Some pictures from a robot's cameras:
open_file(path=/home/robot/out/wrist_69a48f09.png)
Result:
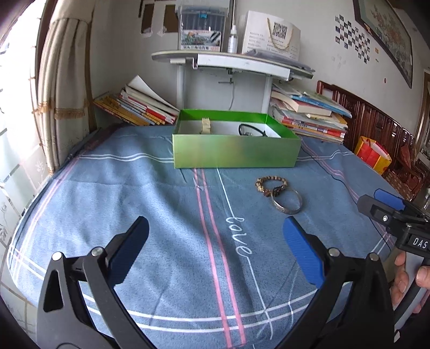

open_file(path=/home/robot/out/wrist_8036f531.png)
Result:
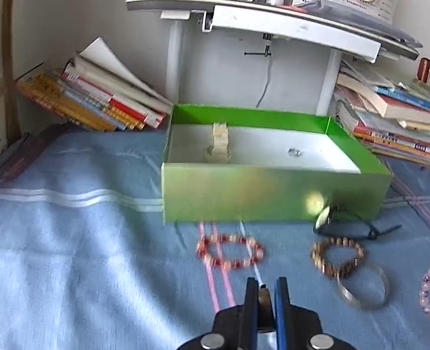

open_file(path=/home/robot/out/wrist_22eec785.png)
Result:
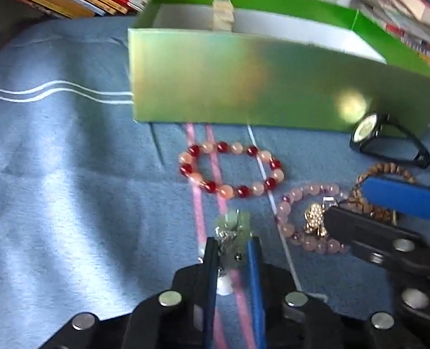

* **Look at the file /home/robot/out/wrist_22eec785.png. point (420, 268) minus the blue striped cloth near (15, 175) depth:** -8.3cm
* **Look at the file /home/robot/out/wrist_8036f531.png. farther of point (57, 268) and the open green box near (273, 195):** The open green box near (273, 195)
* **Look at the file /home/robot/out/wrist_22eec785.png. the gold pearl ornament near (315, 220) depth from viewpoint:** 15.1cm
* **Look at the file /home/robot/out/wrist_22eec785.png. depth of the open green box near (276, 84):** 18.5cm
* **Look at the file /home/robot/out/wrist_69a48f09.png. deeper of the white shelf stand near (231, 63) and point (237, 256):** The white shelf stand near (231, 63)
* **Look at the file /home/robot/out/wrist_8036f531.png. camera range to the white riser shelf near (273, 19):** 33.2cm
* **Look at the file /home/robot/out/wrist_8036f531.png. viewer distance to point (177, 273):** 25.8cm
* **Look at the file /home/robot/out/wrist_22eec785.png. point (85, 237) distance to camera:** 13.5cm
